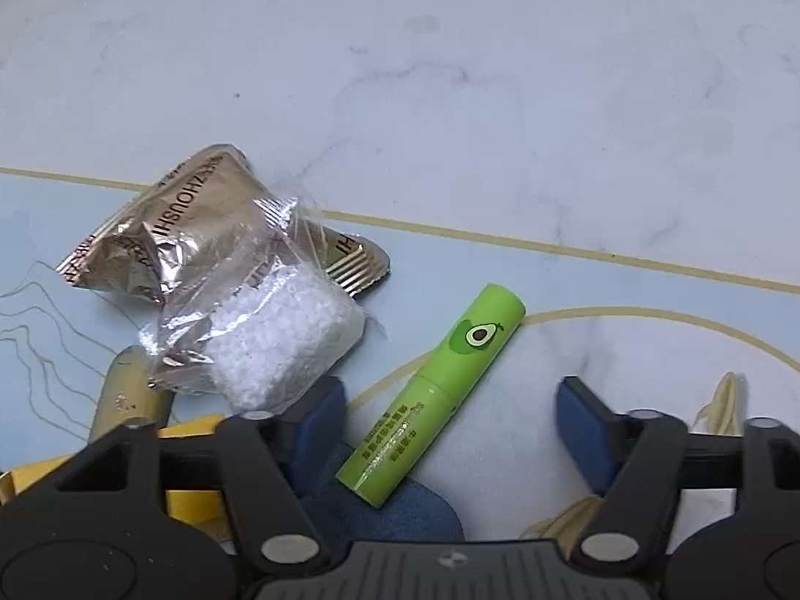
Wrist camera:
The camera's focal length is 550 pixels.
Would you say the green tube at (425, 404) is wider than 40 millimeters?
No.

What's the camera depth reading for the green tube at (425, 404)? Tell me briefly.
Maybe 159 millimeters.

